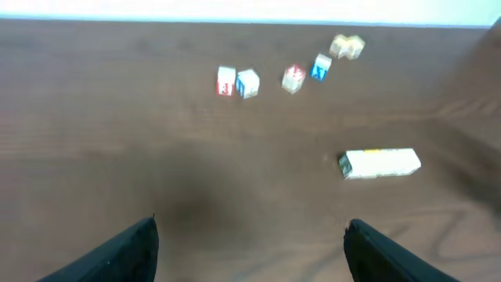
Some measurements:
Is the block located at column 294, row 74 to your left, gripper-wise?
No.

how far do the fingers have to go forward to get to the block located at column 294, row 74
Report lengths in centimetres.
Around 40.1 cm.

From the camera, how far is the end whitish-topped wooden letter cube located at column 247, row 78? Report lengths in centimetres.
Around 43.9 cm.

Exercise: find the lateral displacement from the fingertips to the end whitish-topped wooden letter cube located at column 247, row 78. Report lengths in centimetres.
Left: 0.9 cm.

